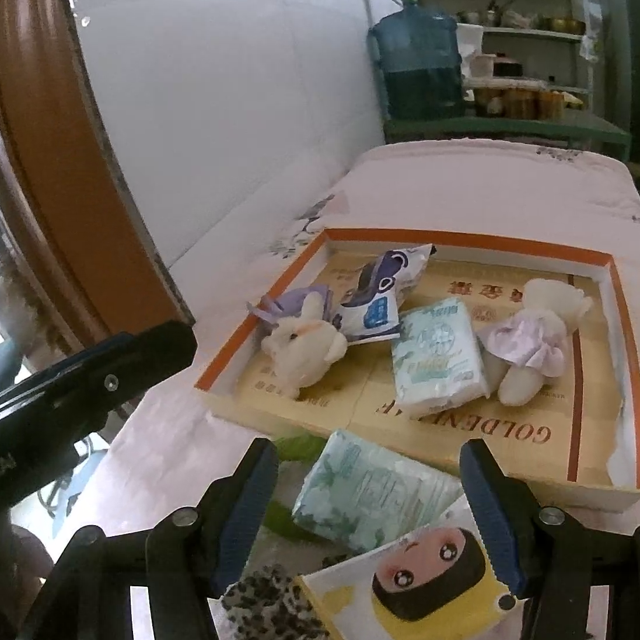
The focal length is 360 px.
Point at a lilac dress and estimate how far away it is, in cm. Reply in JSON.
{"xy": [530, 342], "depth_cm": 20.8}
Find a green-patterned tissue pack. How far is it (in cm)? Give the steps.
Position in the image: (436, 353)
Edge pixels: (392, 370), (479, 345)
Size in pixels = √((479 - 392)² + (370 - 345)²) = 91 px
True size ≈ 5.6 cm
Depth = focal length · true size / size in pixels = 360 · 5.6 / 91 = 22.2 cm
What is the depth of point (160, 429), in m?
0.258
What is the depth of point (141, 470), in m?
0.231
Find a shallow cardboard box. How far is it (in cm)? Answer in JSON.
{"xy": [626, 324], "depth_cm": 21.9}
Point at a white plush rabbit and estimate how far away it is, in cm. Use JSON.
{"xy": [305, 345], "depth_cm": 23.9}
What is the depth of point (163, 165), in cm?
28.1
